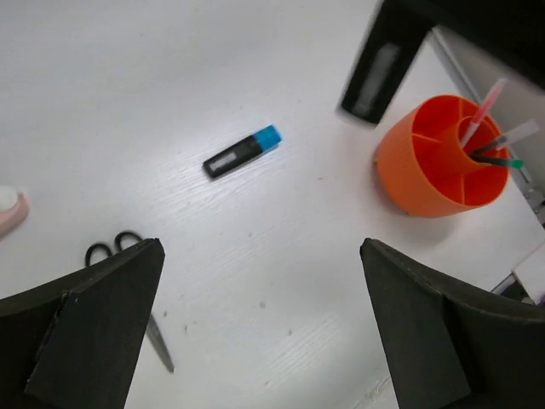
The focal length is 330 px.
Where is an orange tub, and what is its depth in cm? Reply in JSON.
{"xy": [411, 161], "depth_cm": 38.3}
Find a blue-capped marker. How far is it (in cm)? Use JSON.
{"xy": [266, 140], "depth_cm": 42.0}
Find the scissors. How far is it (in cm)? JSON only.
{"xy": [157, 345], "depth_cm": 34.7}
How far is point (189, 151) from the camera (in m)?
0.406
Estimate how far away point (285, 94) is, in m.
0.463
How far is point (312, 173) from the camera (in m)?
0.446
